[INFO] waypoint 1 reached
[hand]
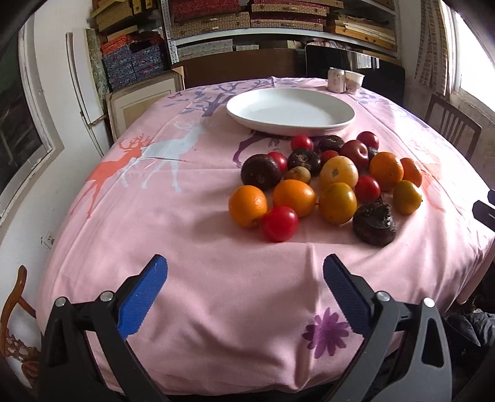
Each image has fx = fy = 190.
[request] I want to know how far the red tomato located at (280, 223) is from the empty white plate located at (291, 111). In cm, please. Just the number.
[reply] 31.3
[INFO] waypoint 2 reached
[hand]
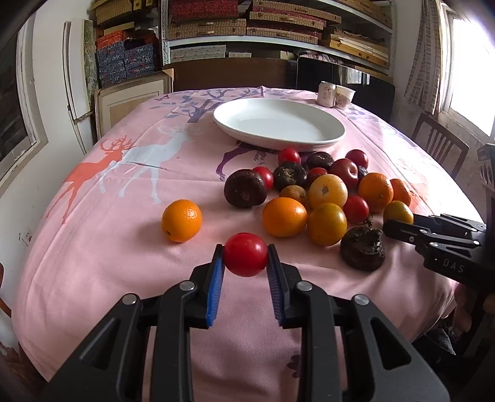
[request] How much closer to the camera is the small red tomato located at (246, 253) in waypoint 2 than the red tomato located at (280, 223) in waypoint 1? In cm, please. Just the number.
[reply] 4.4
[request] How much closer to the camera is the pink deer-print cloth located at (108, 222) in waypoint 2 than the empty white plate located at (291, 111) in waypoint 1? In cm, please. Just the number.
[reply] 20.0
